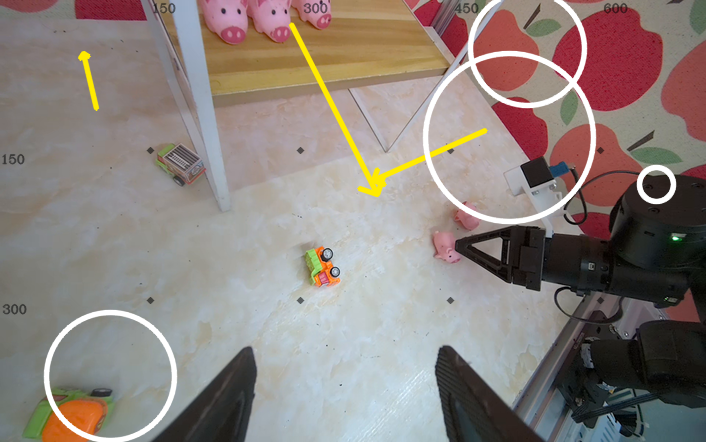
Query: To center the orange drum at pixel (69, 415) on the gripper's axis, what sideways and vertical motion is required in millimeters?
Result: left by 199, then down by 112
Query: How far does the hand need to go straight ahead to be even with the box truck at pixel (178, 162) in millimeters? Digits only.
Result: 210
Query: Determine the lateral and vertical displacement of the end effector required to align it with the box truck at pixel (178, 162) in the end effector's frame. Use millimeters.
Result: left by 184, then up by 14
